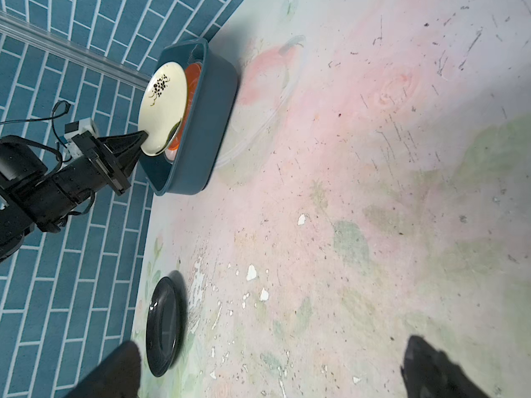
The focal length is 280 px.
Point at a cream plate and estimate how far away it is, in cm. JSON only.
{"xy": [163, 101], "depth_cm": 49.6}
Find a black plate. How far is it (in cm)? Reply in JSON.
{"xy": [166, 307], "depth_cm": 51.5}
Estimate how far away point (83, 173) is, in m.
0.427
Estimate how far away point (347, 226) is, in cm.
25.2
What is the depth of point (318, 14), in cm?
34.4
